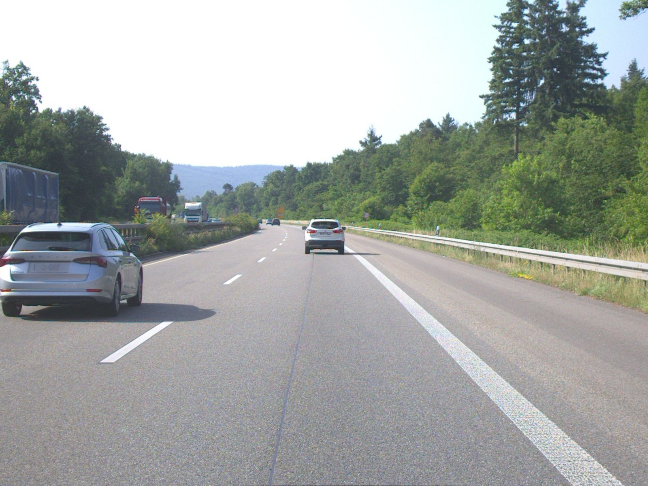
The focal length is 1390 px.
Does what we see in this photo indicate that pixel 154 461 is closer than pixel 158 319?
Yes

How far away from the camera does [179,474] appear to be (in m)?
8.41

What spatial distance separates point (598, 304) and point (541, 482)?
1818 cm

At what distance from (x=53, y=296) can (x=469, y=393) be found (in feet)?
26.8

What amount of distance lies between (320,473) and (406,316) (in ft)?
46.9

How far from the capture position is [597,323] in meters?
21.2

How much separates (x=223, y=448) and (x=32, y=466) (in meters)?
1.34

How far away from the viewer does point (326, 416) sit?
429 inches

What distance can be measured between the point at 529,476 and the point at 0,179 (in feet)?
185

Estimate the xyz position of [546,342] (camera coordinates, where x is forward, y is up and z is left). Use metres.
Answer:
(17.82, -1.27, -2.86)

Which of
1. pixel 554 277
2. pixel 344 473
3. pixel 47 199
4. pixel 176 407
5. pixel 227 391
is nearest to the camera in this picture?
pixel 344 473

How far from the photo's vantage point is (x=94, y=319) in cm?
1911

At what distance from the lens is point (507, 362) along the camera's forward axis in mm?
15348

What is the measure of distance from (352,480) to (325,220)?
53.3 metres

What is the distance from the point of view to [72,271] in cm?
1906

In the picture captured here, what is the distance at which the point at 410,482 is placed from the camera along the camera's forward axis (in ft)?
26.8

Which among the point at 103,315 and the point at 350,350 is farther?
the point at 103,315

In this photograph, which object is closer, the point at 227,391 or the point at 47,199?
the point at 227,391

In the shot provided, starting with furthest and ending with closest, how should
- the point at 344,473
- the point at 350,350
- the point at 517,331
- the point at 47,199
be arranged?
the point at 47,199
the point at 517,331
the point at 350,350
the point at 344,473

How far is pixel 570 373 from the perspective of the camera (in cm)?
1429

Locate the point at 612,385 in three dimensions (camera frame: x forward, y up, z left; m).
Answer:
(13.33, -1.36, -2.78)

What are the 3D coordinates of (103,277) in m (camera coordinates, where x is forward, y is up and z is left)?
(19.32, -0.47, 3.07)

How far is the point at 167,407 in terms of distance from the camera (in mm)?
11494
